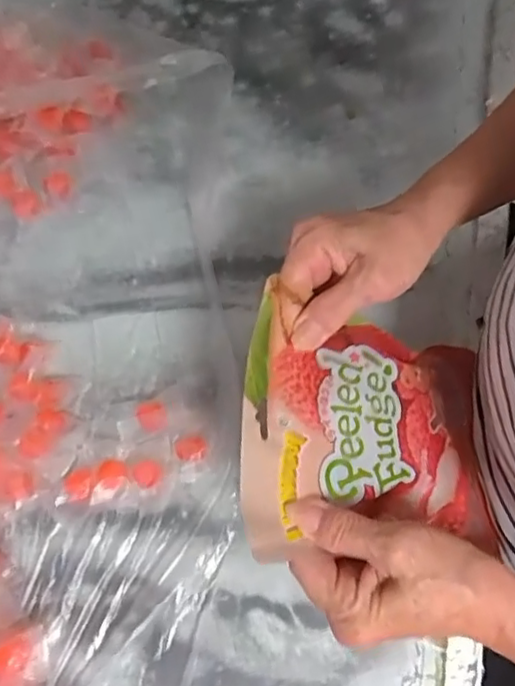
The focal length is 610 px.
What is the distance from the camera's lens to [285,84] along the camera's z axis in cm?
56.0

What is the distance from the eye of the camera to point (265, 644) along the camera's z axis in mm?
412

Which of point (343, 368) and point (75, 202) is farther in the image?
point (75, 202)

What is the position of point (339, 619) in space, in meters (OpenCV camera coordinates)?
(0.041, 0.136, 0.290)

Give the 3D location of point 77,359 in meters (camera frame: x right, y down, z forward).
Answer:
(-0.140, 0.014, 0.503)

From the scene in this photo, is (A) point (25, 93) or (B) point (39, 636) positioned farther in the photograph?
(A) point (25, 93)

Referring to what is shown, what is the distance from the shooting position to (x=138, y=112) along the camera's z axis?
1.826ft

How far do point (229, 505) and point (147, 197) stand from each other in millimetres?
269

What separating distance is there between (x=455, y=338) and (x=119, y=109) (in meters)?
0.348

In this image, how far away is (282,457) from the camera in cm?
32.4

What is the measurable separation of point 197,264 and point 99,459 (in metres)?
0.172

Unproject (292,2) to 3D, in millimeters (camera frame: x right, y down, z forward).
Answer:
(36, -326, 594)

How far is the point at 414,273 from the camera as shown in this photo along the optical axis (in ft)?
1.154

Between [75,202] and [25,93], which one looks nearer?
[25,93]

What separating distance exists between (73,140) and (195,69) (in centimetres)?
11.9

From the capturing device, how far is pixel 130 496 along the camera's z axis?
45.0 centimetres

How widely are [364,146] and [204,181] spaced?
0.143 m

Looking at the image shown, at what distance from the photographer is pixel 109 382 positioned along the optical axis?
19.22 inches

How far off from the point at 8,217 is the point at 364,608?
440 mm

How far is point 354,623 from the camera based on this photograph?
0.944 feet

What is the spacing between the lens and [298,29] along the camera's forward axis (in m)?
0.580

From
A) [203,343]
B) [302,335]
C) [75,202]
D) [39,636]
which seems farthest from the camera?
[75,202]

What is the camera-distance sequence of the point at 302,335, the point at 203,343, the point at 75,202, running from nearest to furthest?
the point at 302,335, the point at 203,343, the point at 75,202
